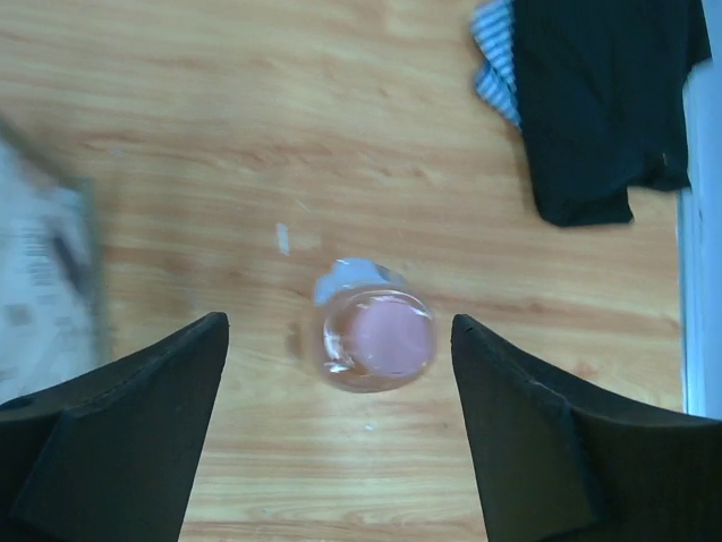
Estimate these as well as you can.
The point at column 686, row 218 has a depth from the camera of 18.0 inches.
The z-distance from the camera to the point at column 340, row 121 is 15.6 inches.
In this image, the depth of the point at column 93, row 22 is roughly 14.9 inches.
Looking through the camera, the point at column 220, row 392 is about 13.8 inches away.
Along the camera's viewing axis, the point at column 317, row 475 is 13.8 inches out.
